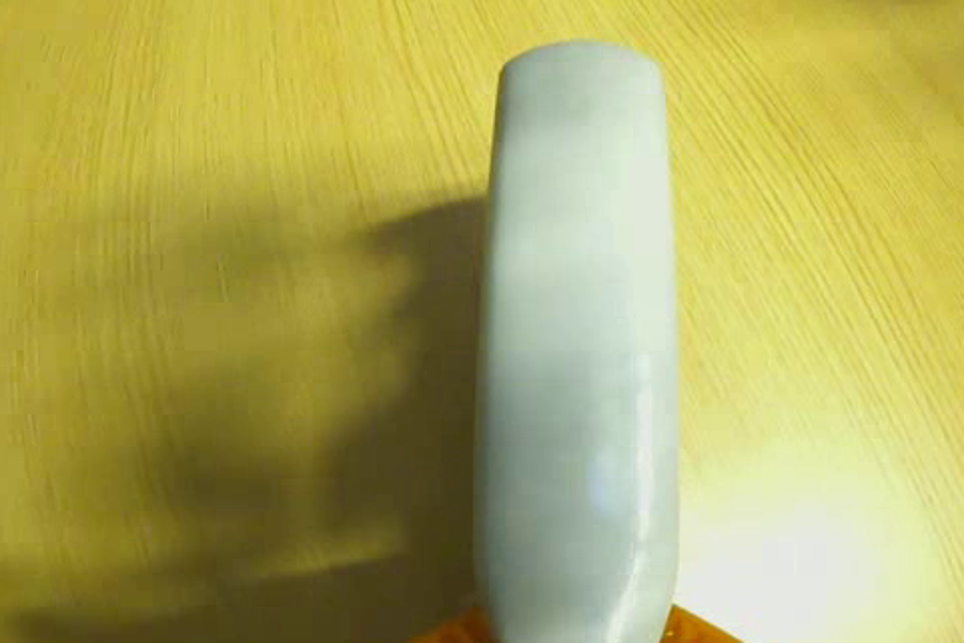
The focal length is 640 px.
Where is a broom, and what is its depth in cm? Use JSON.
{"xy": [580, 383], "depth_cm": 9.7}
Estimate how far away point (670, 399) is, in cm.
10.1
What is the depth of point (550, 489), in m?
0.092
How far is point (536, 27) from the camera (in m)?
0.224
